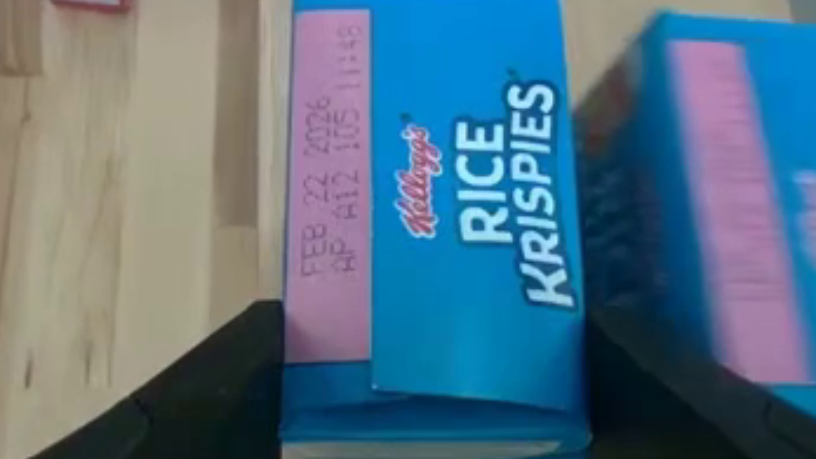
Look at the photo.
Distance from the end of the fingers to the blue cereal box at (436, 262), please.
around 1.4 cm
